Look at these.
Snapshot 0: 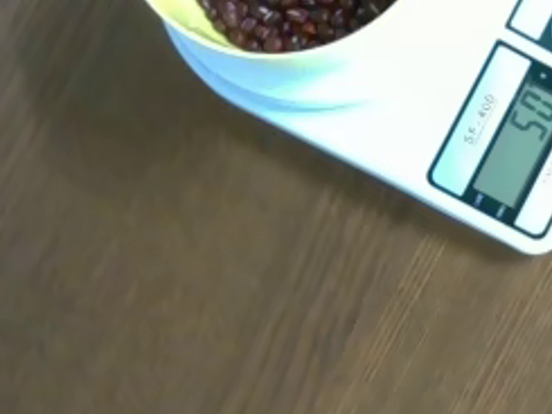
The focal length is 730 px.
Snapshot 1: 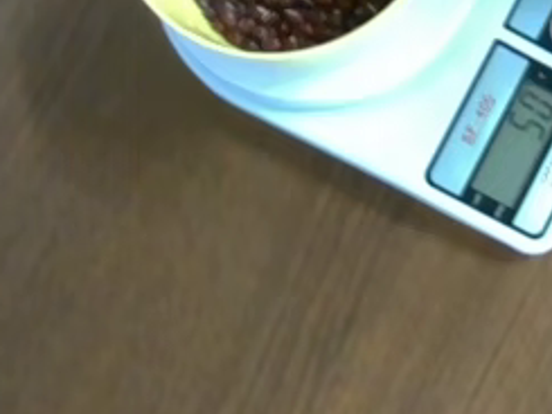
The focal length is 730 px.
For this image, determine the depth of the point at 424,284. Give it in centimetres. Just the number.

31.4

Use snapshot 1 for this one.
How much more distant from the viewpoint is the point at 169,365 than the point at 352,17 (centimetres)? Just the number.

4.7

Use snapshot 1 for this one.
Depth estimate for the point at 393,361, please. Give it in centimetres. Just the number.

31.2

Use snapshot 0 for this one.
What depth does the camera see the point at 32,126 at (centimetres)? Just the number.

38.0

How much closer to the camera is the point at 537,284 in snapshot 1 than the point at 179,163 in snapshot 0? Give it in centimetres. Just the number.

5.6

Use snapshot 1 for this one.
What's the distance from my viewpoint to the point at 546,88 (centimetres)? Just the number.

29.5

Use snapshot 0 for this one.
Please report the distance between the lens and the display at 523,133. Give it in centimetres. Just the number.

29.5

